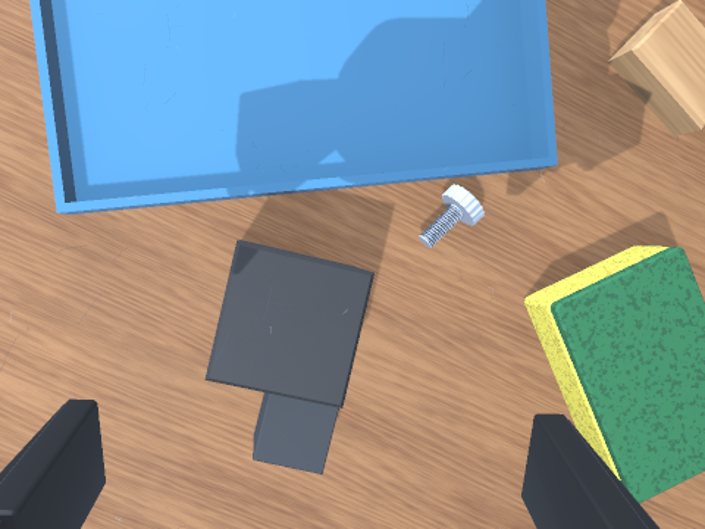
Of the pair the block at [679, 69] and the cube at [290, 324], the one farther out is the block.
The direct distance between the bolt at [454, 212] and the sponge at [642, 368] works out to 10.2 cm.
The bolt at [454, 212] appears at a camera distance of 24.9 cm.
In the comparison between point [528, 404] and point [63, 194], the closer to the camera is point [63, 194].
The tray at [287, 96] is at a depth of 24.4 cm.
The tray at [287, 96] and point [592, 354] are 17.0 cm apart.
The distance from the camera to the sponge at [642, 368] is 24.8 cm.
